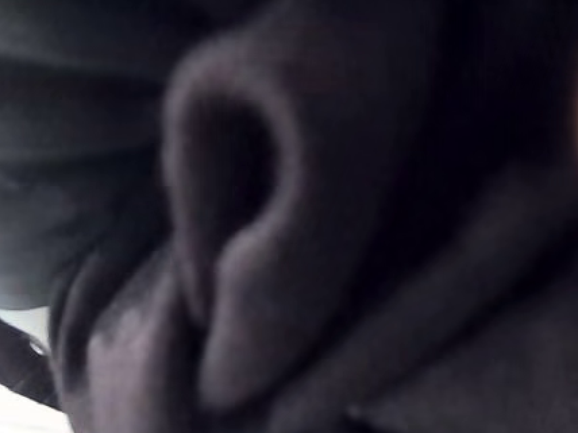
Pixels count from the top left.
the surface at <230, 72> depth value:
5.0 centimeters
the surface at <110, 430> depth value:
5.6 centimeters
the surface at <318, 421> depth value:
5.9 centimeters
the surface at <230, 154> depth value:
5.4 centimeters
